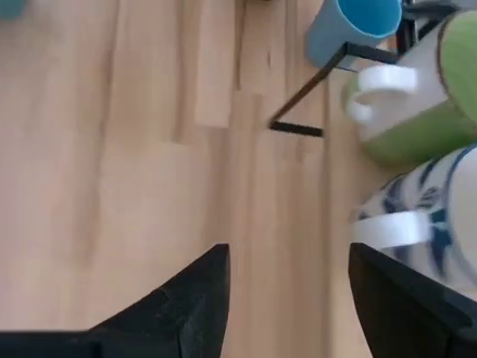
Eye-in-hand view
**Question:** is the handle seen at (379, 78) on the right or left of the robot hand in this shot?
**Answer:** right

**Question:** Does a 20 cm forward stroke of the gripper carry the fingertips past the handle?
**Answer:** yes

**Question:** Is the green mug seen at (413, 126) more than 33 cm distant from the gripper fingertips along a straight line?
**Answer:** no

